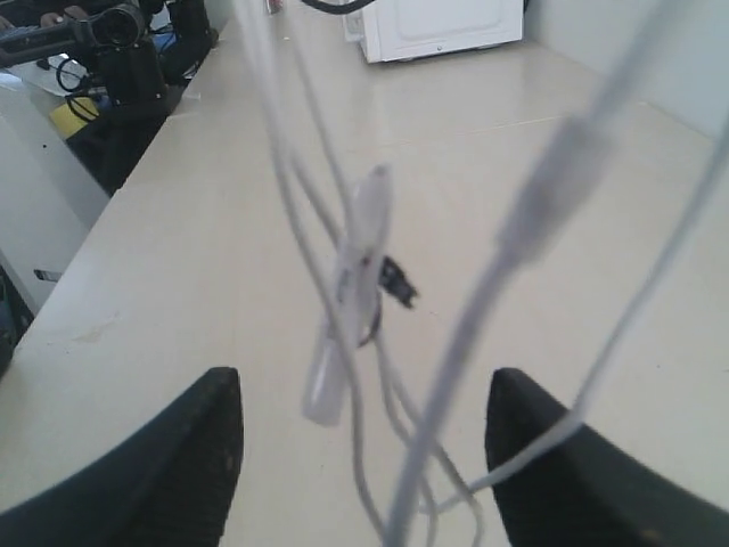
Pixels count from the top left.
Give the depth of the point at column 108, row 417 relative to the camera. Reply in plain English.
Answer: The scene depth at the point at column 108, row 417 is 0.402 m.
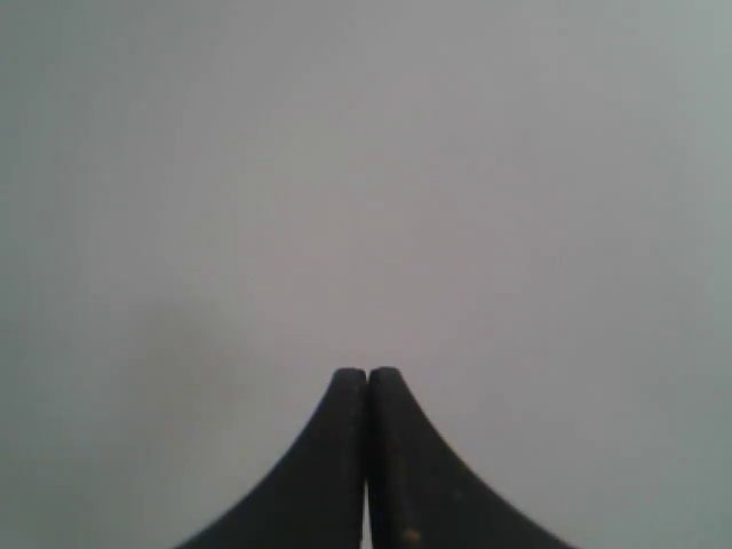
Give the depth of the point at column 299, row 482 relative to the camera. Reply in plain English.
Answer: The scene depth at the point at column 299, row 482 is 0.075 m.
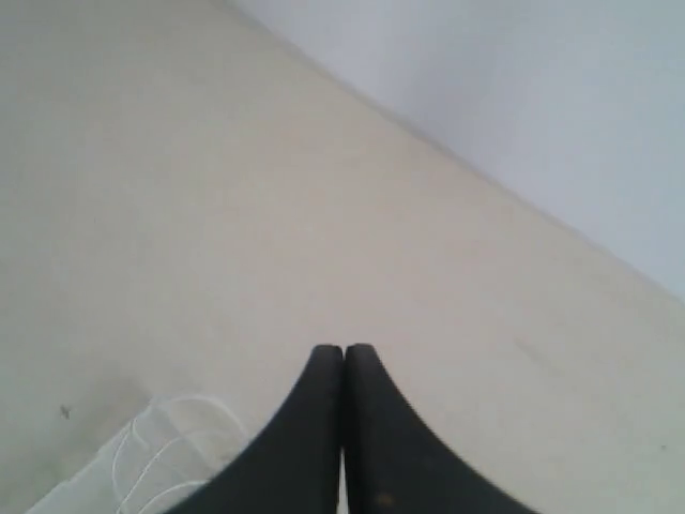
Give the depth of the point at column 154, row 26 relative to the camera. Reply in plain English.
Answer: The scene depth at the point at column 154, row 26 is 0.571 m.
